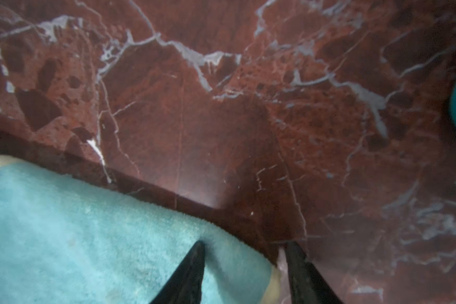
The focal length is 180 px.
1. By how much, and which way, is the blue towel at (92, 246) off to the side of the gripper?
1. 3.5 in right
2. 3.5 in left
2
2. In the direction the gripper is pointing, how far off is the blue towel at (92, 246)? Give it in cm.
0.9 cm
